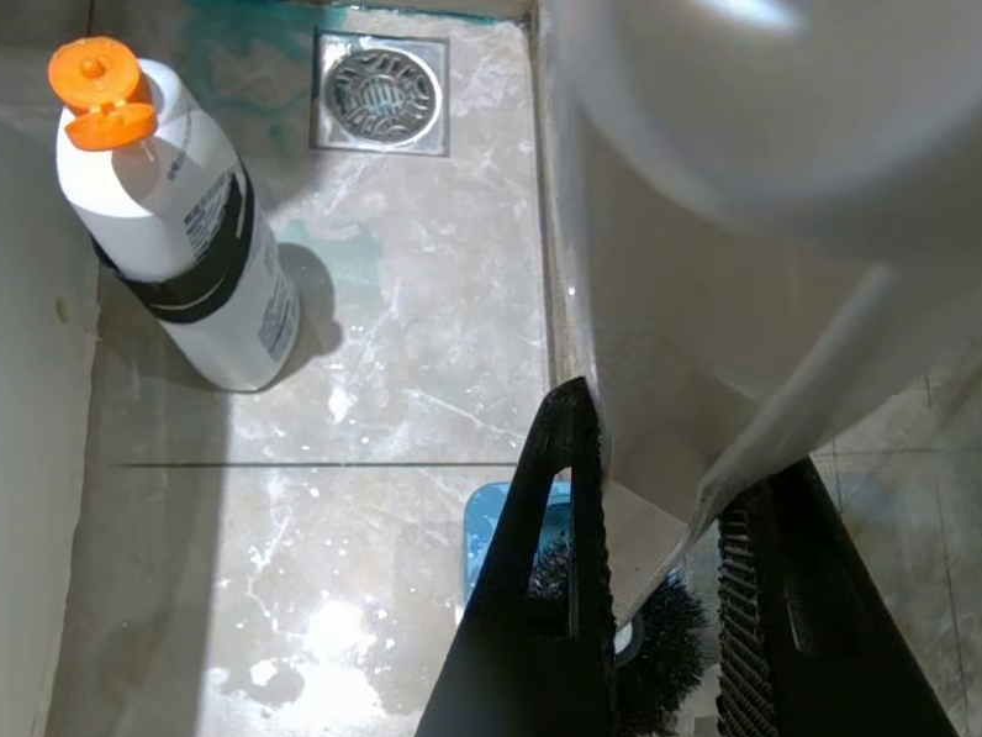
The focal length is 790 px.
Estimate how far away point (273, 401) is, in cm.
53.9
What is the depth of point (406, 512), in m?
0.533
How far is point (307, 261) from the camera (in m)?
0.565
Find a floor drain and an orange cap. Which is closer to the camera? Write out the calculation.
Floor drain: at (380, 89), depth ~ 60.2 cm
Orange cap: at (96, 77), depth ~ 29.1 cm
Compare the depths: 29.1 < 60.2
Answer: orange cap
